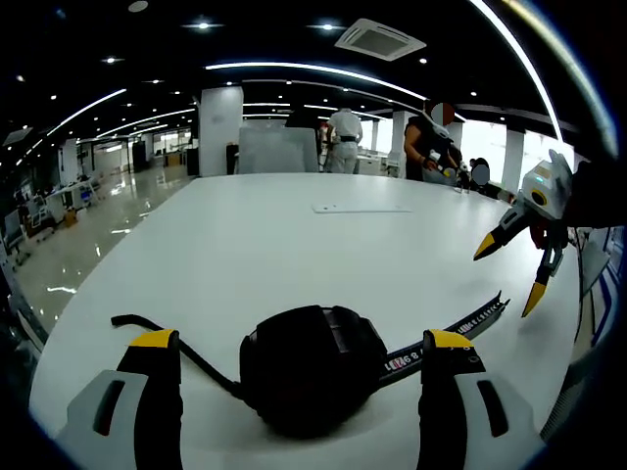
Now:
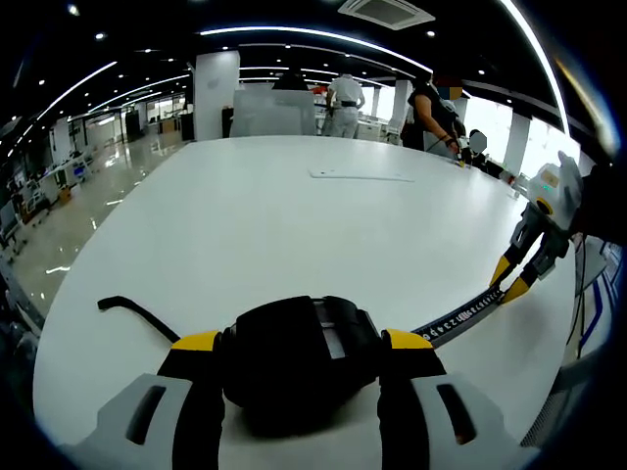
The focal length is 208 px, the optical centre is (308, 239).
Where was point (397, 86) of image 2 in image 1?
[394, 118]
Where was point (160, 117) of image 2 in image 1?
[166, 150]
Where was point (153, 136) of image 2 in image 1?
[159, 169]
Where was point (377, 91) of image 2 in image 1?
[376, 124]
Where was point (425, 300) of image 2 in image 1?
[428, 317]
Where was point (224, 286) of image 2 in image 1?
[234, 308]
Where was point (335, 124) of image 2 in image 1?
[335, 160]
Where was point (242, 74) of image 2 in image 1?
[245, 111]
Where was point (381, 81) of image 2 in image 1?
[379, 114]
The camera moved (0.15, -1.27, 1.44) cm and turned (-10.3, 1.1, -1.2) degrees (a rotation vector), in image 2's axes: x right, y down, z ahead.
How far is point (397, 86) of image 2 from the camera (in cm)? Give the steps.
Same point in image 1: (394, 118)
Lens distortion: too large to triangulate
Depth ≈ 464.9 cm
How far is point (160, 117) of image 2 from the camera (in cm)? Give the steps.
Same point in image 1: (166, 150)
Lens distortion: too large to triangulate
Depth ≈ 369.6 cm
